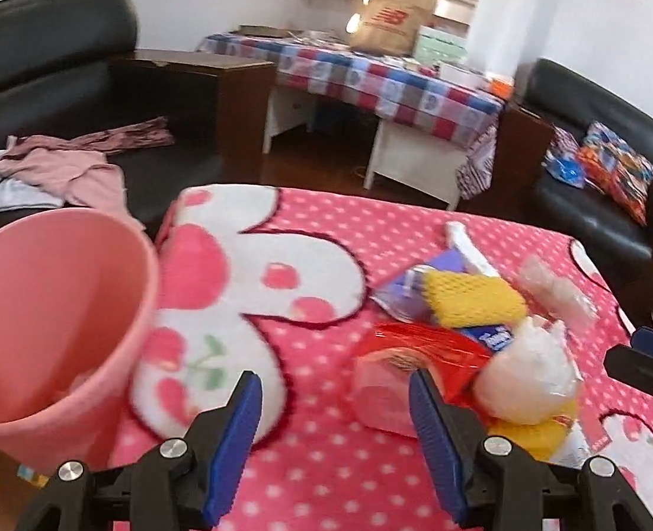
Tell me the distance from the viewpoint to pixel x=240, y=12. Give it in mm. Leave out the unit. 1497
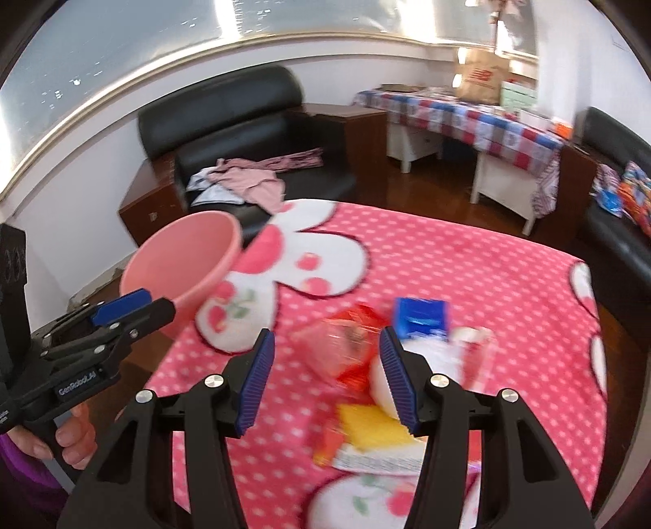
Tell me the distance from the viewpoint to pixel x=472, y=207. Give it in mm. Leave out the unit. 1198
